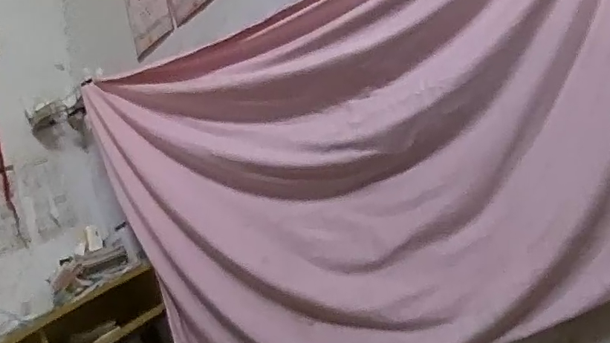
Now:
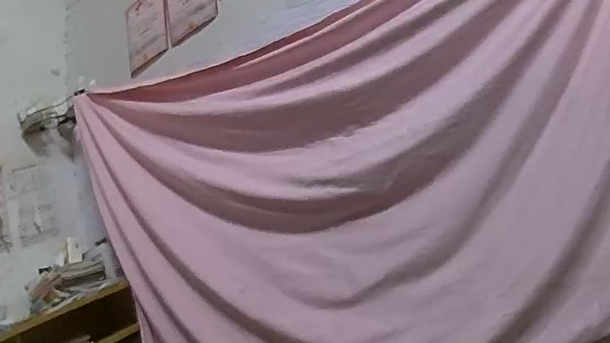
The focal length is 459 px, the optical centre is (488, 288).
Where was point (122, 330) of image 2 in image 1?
[147, 311]
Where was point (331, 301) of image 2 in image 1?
[356, 266]
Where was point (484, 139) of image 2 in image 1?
[503, 92]
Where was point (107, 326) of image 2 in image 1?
[132, 309]
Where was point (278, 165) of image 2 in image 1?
[295, 132]
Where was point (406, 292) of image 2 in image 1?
[432, 252]
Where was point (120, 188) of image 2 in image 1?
[136, 172]
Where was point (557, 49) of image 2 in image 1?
out of view
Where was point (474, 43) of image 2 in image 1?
out of view
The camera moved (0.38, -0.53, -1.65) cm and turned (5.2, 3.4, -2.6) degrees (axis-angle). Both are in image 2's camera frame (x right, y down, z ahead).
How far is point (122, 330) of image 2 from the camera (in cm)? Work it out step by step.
Match in image 1: (147, 311)
Lens distortion: too large to triangulate
Estimated depth ≈ 104.3 cm
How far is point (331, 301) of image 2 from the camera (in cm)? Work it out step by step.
Match in image 1: (356, 266)
Lens distortion: too large to triangulate
Estimated depth ≈ 104.6 cm
